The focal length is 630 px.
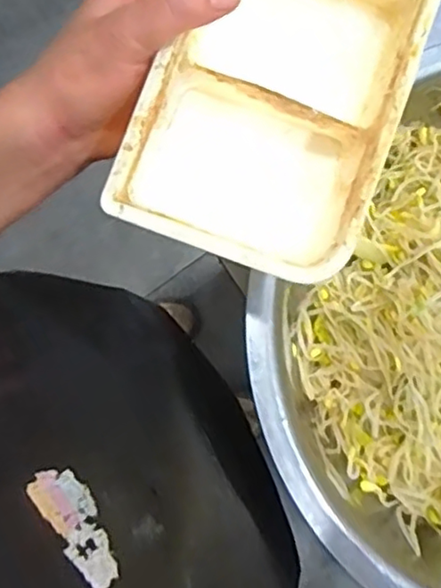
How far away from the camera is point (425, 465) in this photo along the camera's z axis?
42.2 cm

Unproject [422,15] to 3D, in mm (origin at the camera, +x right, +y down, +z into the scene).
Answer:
(91, -124, 260)

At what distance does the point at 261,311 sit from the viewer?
0.37m

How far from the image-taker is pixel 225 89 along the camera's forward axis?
1.007 ft

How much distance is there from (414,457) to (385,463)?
0.068 ft

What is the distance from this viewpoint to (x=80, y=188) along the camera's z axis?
119.5 cm

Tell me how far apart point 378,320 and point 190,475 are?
7.43 inches

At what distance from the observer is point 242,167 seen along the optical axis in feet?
1.07

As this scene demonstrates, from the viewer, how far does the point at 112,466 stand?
0.25 metres

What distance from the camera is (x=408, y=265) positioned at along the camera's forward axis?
42.5cm

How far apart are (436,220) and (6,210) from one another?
27.7 centimetres

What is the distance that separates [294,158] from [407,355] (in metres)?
0.16

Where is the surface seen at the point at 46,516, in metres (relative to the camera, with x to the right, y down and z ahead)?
(-0.052, 0.065, 0.210)

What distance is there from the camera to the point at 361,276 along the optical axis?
1.435 feet

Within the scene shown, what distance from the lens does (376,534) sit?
1.446ft

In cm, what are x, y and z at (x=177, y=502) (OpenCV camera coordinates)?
(-1.6, 8.1, 27.5)
